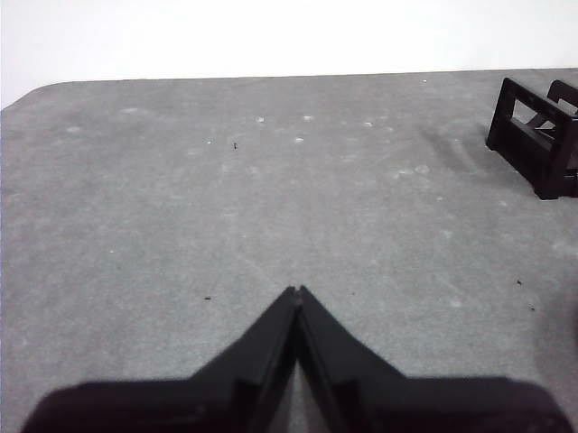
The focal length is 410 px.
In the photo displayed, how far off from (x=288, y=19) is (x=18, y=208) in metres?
0.493

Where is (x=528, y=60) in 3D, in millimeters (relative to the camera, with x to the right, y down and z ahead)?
(412, -277, 728)

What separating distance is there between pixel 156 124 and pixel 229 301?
1.143 feet

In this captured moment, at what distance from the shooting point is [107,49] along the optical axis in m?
0.682

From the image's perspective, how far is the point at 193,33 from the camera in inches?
26.62

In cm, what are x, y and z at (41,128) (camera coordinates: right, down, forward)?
(-33.0, -11.5, 53.5)

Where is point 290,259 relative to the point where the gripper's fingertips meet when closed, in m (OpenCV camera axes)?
(-0.005, 0.003, 0.192)

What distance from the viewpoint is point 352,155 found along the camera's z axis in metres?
0.459

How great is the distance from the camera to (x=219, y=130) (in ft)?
1.718

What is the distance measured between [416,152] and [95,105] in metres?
0.462

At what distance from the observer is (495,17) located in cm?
68.4

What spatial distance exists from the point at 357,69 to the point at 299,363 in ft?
2.239

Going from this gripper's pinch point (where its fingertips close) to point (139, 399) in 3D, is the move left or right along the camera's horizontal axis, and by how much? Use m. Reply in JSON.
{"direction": "left", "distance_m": 0.022}

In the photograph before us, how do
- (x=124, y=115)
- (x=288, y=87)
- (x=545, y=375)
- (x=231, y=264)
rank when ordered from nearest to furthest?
(x=545, y=375), (x=231, y=264), (x=124, y=115), (x=288, y=87)

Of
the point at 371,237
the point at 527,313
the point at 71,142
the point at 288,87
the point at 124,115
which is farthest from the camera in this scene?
the point at 288,87

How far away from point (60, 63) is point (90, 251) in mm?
518

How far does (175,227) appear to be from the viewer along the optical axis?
1.152 feet

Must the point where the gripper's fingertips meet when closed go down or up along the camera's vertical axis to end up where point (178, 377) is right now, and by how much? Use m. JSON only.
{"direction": "down", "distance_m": 0.062}

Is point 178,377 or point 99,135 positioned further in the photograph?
point 99,135

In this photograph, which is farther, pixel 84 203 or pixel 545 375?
pixel 84 203

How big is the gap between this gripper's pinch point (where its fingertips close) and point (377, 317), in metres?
0.158

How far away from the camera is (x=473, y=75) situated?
0.697m

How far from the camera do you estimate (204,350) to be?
0.249m

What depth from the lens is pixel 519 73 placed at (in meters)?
0.709

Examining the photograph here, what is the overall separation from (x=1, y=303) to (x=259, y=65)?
1.813 ft

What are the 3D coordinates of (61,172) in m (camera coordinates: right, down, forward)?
(-0.246, -0.047, 0.434)

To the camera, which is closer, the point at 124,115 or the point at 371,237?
the point at 371,237
